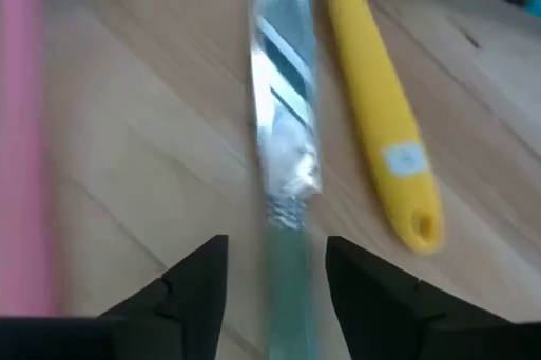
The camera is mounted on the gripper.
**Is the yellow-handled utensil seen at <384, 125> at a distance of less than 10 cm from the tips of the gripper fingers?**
Yes.

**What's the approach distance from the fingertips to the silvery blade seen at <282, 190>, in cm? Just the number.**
1.1

